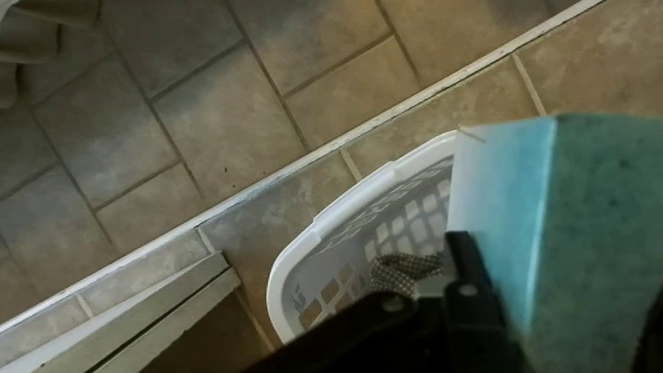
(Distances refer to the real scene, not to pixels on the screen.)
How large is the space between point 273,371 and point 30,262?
169.0 centimetres

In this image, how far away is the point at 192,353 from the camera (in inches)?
38.66

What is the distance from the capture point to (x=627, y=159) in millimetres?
87

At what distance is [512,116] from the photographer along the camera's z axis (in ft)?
2.660

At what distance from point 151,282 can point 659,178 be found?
1073mm

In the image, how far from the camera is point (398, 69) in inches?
47.40

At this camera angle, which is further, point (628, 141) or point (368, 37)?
point (368, 37)

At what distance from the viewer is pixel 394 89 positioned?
1.215 metres

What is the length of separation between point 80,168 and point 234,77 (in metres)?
0.500

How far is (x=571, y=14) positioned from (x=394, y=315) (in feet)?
2.554

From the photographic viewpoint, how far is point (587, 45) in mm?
763

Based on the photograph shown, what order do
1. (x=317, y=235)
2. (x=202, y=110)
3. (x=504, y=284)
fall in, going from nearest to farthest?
(x=504, y=284) → (x=317, y=235) → (x=202, y=110)

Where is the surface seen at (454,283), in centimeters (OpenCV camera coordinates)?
(3.1, 2.4, 13.1)

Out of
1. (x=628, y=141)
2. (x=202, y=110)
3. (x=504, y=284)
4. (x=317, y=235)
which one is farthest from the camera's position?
(x=202, y=110)

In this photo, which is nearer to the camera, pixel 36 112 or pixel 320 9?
pixel 320 9

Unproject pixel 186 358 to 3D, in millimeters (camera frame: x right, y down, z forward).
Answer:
(-262, 313, 987)

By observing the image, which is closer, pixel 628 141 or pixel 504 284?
pixel 628 141

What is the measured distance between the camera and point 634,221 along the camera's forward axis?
0.291 ft

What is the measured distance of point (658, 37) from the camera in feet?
2.415

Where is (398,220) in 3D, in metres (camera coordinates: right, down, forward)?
(0.109, 0.055, 0.860)

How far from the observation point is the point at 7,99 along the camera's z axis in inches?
55.79

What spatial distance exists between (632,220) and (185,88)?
1326mm

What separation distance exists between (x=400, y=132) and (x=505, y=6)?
0.465m
